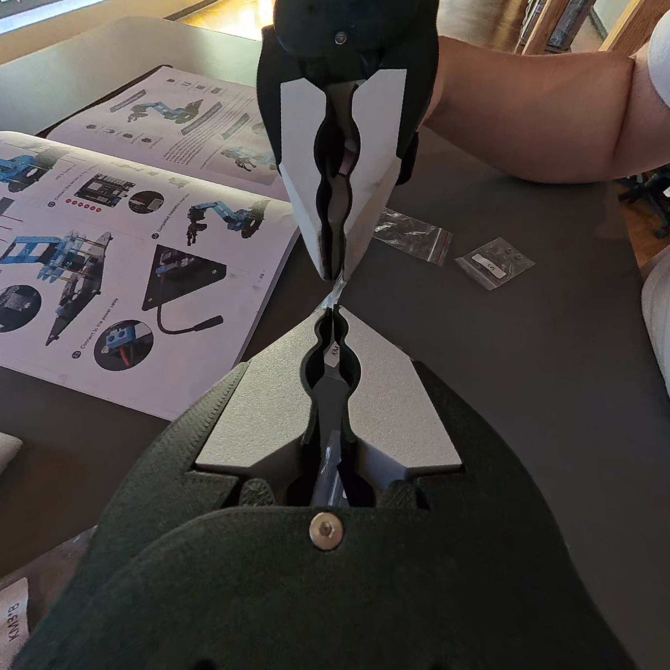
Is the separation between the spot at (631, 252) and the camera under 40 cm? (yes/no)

Yes.

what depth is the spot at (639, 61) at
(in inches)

9.4 in.

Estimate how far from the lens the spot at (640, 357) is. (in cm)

20.5 cm.

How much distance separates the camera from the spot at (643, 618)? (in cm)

13.3 cm.

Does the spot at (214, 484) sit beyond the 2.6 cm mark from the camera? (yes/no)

Yes.

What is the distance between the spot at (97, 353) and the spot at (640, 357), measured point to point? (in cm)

37.3 cm.

